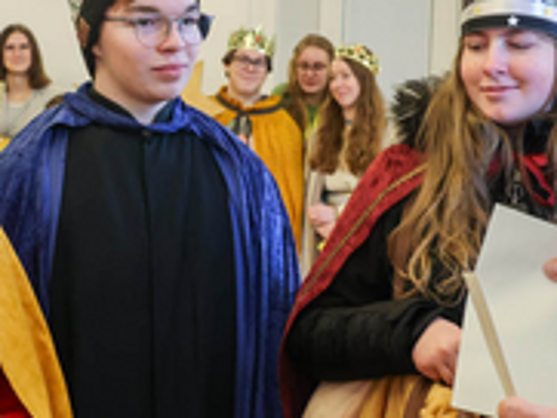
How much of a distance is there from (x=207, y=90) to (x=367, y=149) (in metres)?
1.76

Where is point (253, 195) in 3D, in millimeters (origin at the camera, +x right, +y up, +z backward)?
(-51, 28, -2394)

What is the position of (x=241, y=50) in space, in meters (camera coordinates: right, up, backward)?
(-0.21, 0.87, -6.55)

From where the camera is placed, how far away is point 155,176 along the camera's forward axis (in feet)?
7.56

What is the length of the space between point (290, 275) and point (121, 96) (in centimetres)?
50

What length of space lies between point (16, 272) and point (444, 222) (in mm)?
716

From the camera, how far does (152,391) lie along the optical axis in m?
2.23

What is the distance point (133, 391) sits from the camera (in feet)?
7.27

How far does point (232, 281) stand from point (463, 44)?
620mm

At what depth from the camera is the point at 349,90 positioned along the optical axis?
6234mm

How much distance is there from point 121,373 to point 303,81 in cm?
453

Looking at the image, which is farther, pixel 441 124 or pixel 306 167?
pixel 306 167

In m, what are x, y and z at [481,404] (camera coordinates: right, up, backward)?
(0.23, -0.22, -1.41)

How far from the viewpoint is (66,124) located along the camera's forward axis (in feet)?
7.58

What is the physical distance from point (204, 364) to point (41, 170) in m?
0.48

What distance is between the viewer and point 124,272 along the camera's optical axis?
2228mm

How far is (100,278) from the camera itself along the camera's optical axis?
87.5 inches

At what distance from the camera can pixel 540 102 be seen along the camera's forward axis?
2115mm

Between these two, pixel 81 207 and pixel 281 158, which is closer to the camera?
pixel 81 207

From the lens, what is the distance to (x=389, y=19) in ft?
25.6
